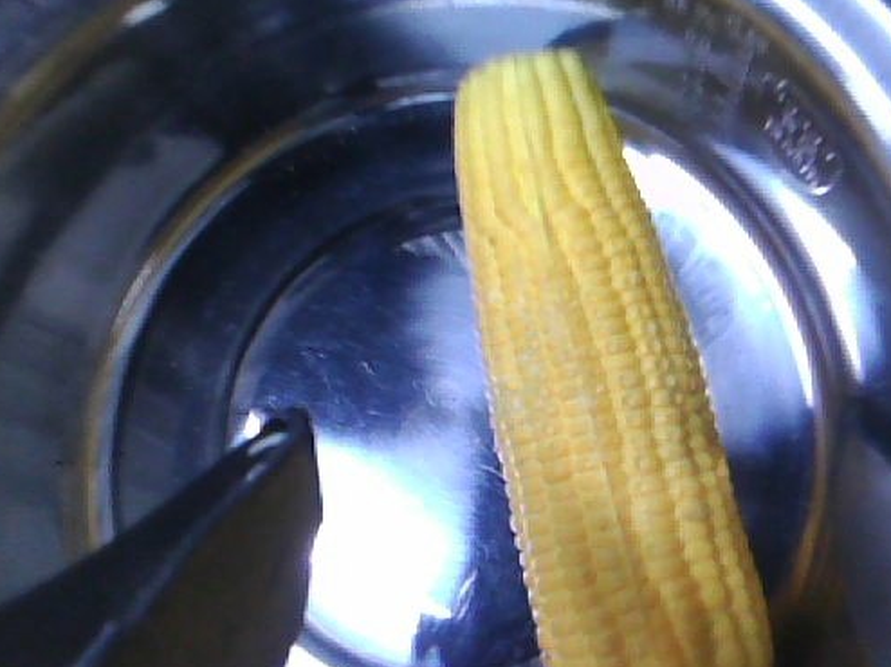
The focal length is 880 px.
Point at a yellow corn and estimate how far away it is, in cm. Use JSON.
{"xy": [594, 390], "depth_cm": 18.1}
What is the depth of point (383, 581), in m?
0.230
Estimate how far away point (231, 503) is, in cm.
8.5
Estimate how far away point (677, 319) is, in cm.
19.3
